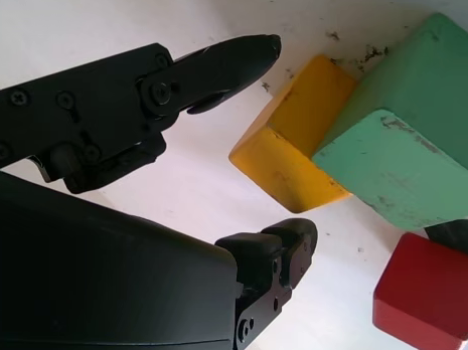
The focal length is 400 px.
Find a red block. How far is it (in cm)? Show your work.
Position in the image: (431, 288)
Opposite edges: (410, 344), (448, 248)
Apparent span = √((448 - 410)² + (344 - 248)²) = 103 px
Actual span ≈ 5.9 cm
Distance from the camera = focal length · actual span / apparent span = 400 · 5.9 / 103 = 22.9 cm
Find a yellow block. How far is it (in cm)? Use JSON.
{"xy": [272, 154], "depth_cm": 17.2}
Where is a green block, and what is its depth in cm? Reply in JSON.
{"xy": [422, 140], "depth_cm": 11.9}
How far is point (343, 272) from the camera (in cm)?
33.3
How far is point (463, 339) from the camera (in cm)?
19.5
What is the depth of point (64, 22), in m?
0.311
